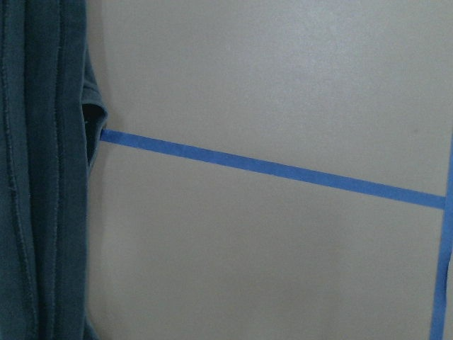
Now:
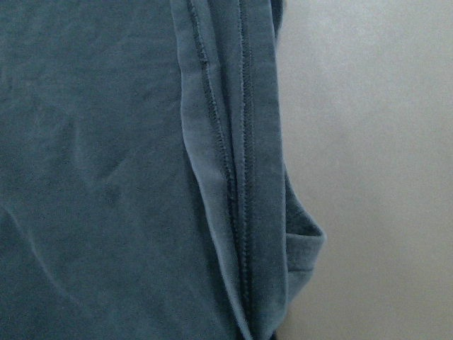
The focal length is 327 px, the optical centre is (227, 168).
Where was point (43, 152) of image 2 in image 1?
out of view
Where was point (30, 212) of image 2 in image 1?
out of view
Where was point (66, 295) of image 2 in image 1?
out of view
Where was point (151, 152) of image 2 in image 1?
out of view
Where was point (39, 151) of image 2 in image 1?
out of view
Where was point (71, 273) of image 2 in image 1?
out of view
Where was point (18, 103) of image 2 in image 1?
out of view
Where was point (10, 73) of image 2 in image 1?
out of view
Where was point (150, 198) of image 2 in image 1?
out of view
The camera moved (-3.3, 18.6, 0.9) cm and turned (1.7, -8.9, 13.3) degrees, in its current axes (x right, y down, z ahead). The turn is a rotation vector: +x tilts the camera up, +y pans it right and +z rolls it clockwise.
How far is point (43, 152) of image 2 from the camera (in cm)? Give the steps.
Match in image 1: out of view, so can't triangulate
Estimated depth ~ 23.8 cm
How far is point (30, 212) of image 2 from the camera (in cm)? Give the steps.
Match in image 1: out of view, so can't triangulate
Estimated depth ~ 22.8 cm
